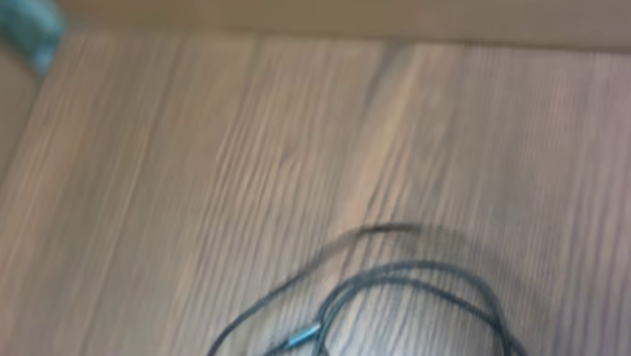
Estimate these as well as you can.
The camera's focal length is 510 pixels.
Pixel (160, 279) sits 438 millimeters from the camera.
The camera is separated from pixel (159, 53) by 527 millimeters.
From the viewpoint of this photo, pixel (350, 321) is 390 millimeters away.
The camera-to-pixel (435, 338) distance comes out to 373 millimeters.
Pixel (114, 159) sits 496 millimeters from the camera.
